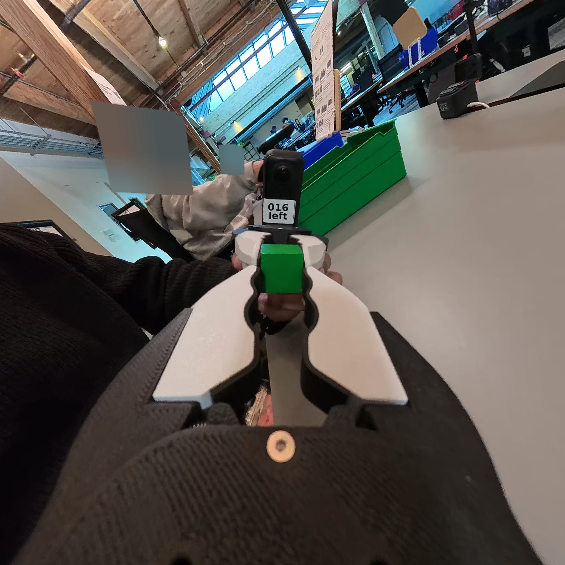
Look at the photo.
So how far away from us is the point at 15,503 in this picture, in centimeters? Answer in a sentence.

From the viewpoint of this photo, the point at 15,503 is 16.9 centimeters away.

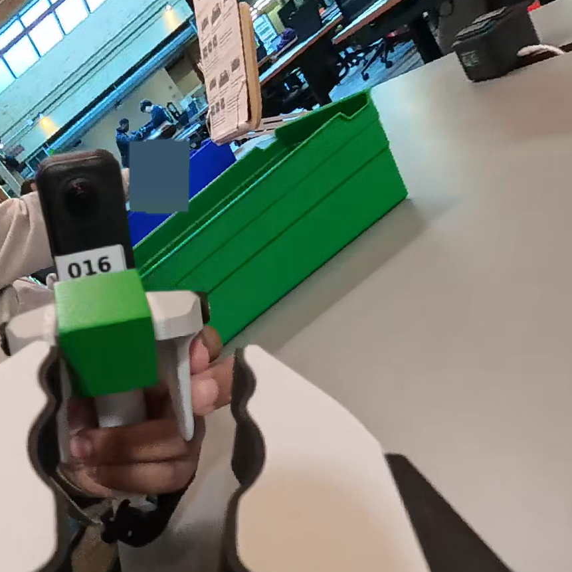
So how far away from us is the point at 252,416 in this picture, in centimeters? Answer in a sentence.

From the viewpoint of this photo, the point at 252,416 is 10.1 centimeters away.

